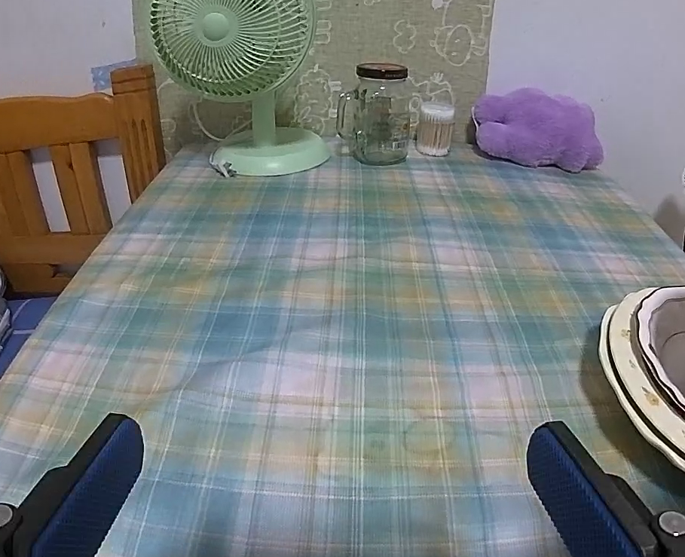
i need the depth for point <133, 297>
Give it in cm. Just the number.
38.3
Give me the range from the camera to point <656, 0>. Give it in cm. Just the number.
58.5
How far is point <469, 482> located from point <467, 6> in cm? Just the number.
69.4
What's nearer the camera in this picture, point <469, 482> or point <105, 16>?
point <469, 482>
